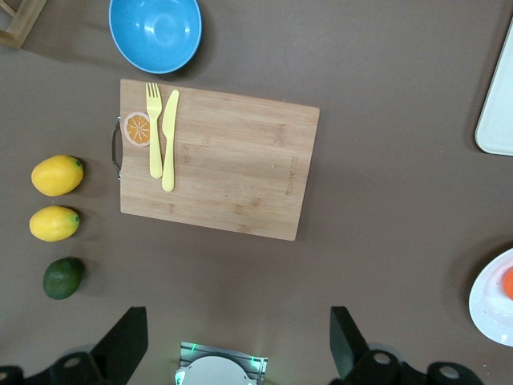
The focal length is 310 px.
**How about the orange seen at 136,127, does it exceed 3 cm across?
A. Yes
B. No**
A.

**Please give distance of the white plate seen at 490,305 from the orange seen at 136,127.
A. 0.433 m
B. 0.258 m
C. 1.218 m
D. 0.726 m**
D.

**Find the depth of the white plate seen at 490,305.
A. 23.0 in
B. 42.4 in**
A.

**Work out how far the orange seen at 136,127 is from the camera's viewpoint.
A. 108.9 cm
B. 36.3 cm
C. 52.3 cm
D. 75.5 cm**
C.

